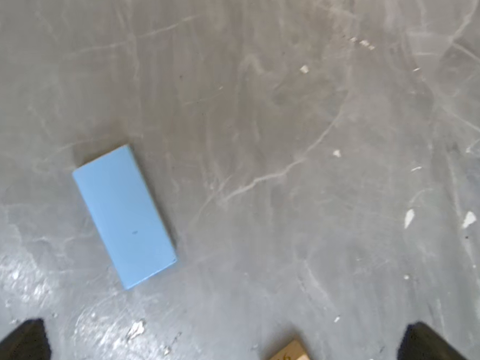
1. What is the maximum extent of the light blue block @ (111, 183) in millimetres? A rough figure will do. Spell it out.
Sixty millimetres.
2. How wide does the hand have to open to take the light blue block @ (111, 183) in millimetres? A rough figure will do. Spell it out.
Twenty-nine millimetres.
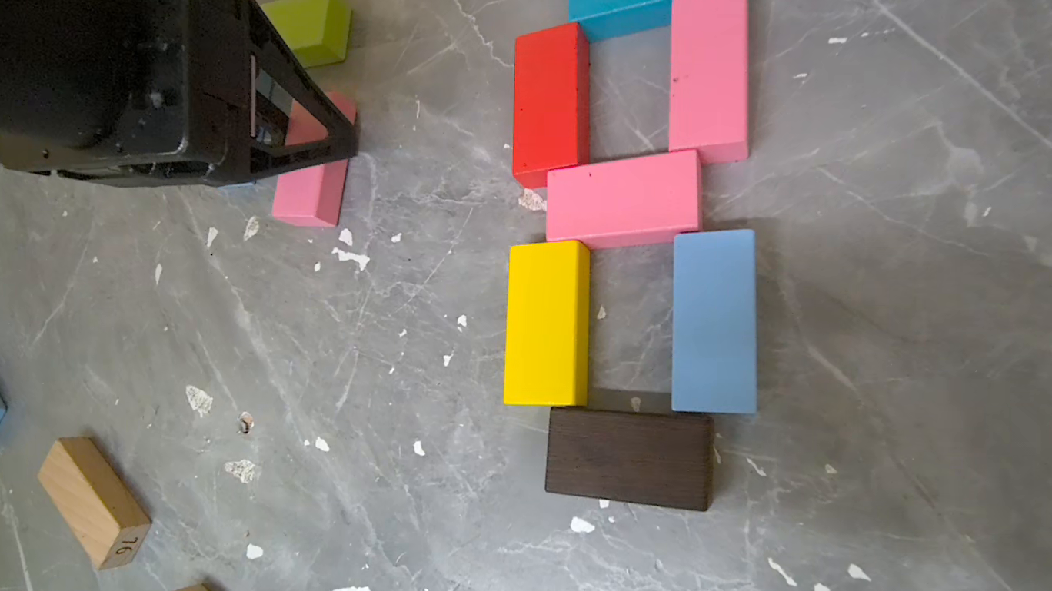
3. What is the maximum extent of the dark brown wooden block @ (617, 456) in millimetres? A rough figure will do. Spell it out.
Fifty-eight millimetres.
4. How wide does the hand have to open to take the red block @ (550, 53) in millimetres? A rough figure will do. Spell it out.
Thirty-one millimetres.
